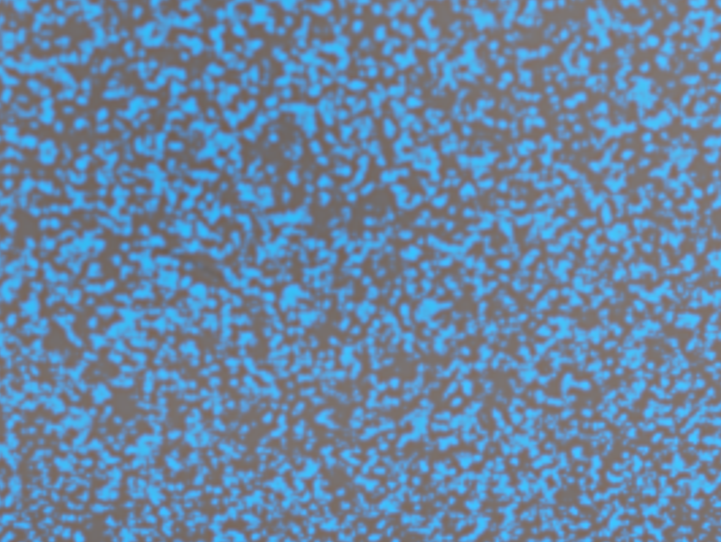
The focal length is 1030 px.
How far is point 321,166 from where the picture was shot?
0.152 meters

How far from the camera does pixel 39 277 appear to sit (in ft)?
0.495

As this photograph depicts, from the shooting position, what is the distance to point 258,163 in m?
0.150

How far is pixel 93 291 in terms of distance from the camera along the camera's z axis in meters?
0.153

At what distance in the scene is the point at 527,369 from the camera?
168 millimetres

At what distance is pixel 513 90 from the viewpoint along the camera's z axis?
0.152 metres

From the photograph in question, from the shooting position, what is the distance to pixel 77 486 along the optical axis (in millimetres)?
163
